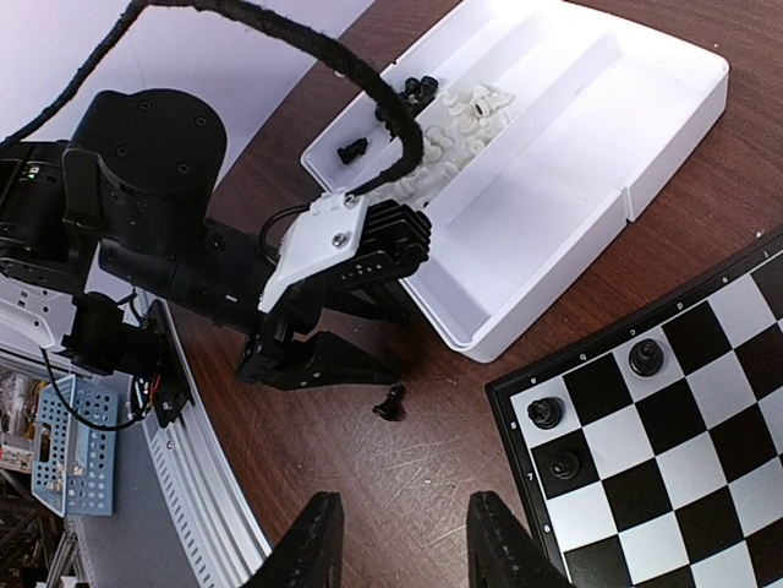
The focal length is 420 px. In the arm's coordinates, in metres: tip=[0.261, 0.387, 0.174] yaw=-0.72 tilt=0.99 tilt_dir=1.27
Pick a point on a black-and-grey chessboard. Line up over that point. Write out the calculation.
Black-and-grey chessboard: pixel (651, 489)
Going straight down, the gripper lands at: (542, 488)
Error right in the image ≈ 0.060 m
Error up in the image ≈ -0.009 m
Image right, in the arm's axes = (cos(yaw), sin(yaw)) = (cos(-0.72), sin(-0.72)) = (0.752, -0.659)
Image up, in the arm's axes = (-sin(yaw), cos(yaw)) = (0.659, 0.752)
Move = error right · image right + error up · image up = 0.060 · (0.752, -0.659) + (-0.009) · (0.659, 0.752) = (0.039, -0.046) m
Target = tip + move = (0.261, 0.387) + (0.039, -0.046) = (0.300, 0.341) m
Length of the move = √(0.039² + (-0.046)²) = 0.060 m
Already lined up (within 0.02 m)? 0.060 ≥ 0.02, so no
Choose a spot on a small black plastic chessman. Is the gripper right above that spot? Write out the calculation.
Small black plastic chessman: pixel (545, 410)
Going straight down, the gripper lands at: (542, 488)
Error right in the image ≈ 0.010 m
Error up in the image ≈ 0.040 m
Image right, in the arm's axes = (cos(yaw), sin(yaw)) = (cos(-0.72), sin(-0.72)) = (0.752, -0.659)
Image up, in the arm's axes = (-sin(yaw), cos(yaw)) = (0.659, 0.752)
Move = error right · image right + error up · image up = 0.010 · (0.752, -0.659) + 0.040 · (0.659, 0.752) = (0.034, 0.023) m
Target = tip + move = (0.261, 0.387) + (0.034, 0.023) = (0.295, 0.410) m
Length of the move = √(0.034² + 0.023²) = 0.041 m
Lined up (within 0.02 m)? 0.041 ≥ 0.02, so no
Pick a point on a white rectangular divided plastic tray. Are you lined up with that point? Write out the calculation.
White rectangular divided plastic tray: pixel (618, 98)
Going straight down, the gripper lands at: (542, 488)
Error right in the image ≈ 0.108 m
Error up in the image ≈ 0.258 m
Image right, in the arm's axes = (cos(yaw), sin(yaw)) = (cos(-0.72), sin(-0.72)) = (0.752, -0.659)
Image up, in the arm's axes = (-sin(yaw), cos(yaw)) = (0.659, 0.752)
Move = error right · image right + error up · image up = 0.108 · (0.752, -0.659) + 0.258 · (0.659, 0.752) = (0.251, 0.123) m
Target = tip + move = (0.261, 0.387) + (0.251, 0.123) = (0.512, 0.510) m
Length of the move = √(0.251² + 0.123²) = 0.280 m
Lined up (within 0.02 m)? 0.280 ≥ 0.02, so no
